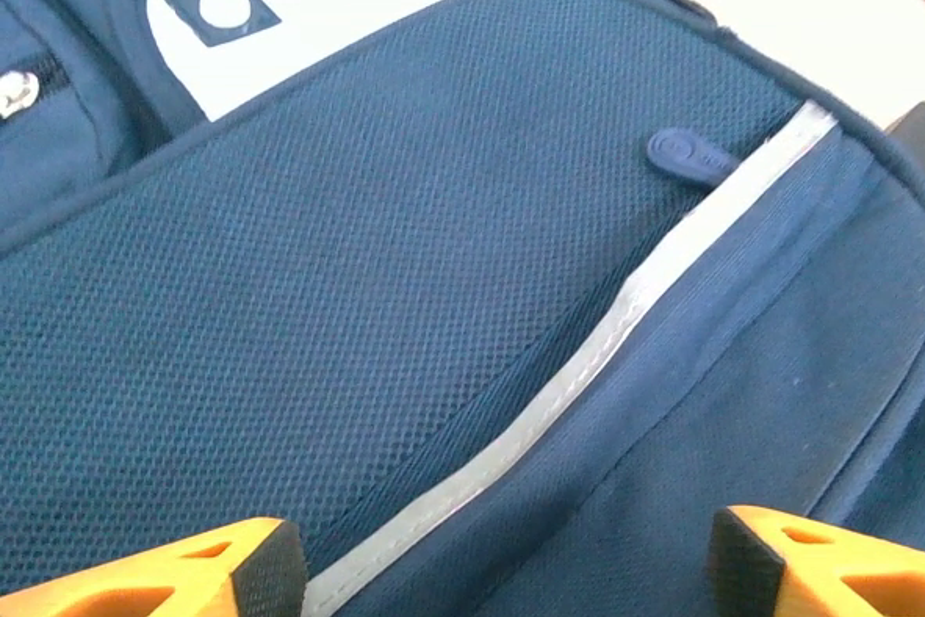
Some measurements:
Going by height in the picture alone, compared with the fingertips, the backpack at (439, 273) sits higher.
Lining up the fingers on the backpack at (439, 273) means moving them 2 centimeters to the left and 2 centimeters up.
